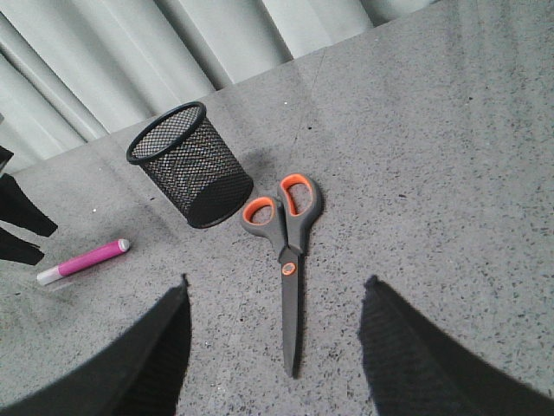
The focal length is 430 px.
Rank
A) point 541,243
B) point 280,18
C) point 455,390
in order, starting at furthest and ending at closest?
point 280,18 > point 541,243 > point 455,390

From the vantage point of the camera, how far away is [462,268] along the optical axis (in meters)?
0.27

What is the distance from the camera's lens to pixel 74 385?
0.07 meters

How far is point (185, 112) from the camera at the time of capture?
442 mm

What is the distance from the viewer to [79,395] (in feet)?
0.22

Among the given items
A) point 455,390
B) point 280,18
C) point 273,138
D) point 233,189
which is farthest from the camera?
point 280,18

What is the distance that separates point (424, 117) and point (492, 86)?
0.06 meters

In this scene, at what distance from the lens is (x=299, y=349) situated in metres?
0.29

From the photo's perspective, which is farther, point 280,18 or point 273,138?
point 280,18

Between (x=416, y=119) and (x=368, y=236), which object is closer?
(x=368, y=236)

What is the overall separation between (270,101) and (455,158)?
321 millimetres

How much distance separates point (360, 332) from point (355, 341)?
6.68 inches

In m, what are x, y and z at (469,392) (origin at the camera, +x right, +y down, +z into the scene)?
(0.030, 0.030, 0.066)

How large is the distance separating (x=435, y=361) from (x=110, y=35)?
75.9cm

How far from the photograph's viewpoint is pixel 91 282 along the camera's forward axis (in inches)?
19.09

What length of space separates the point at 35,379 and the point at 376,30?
1.921 feet

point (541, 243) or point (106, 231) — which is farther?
point (106, 231)

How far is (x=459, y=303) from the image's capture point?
0.26 metres

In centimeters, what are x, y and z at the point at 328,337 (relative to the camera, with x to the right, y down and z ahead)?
(3.6, 9.2, 28.4)

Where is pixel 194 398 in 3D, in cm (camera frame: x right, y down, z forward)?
(-5.6, 14.0, 30.1)

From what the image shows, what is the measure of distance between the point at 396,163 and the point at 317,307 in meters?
0.15

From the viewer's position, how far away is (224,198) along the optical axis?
0.43 meters

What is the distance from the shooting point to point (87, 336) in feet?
1.36
